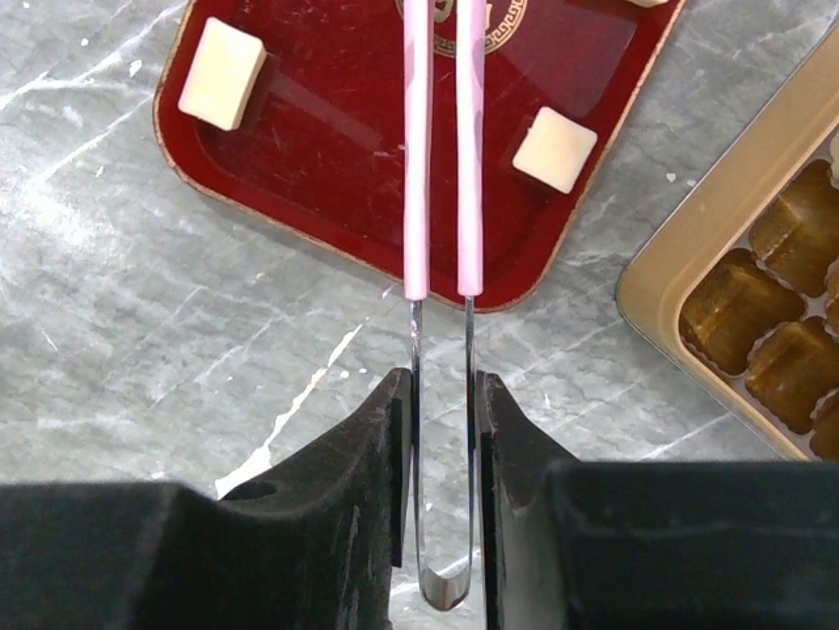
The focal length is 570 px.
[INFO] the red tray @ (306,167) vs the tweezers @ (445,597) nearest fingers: red tray
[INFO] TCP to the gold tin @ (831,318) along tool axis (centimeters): 7.0
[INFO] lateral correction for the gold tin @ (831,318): right
